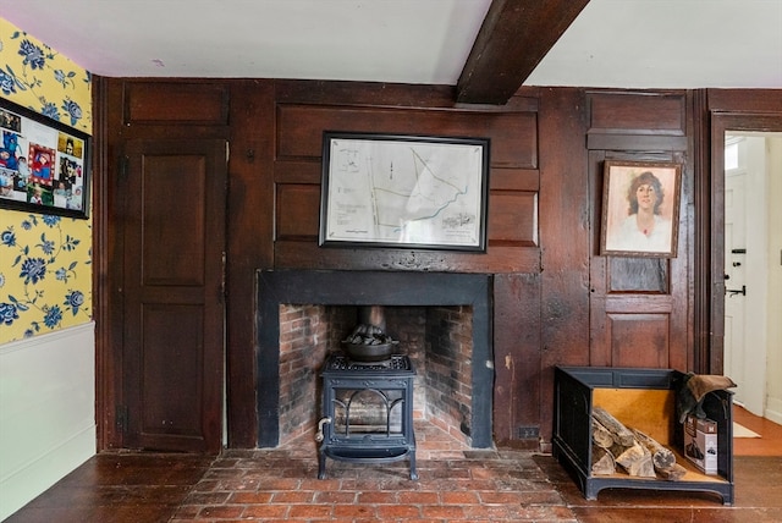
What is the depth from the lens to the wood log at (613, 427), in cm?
210.2
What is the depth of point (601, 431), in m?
2.082
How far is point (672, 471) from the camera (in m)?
1.947
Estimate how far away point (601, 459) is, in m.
1.996
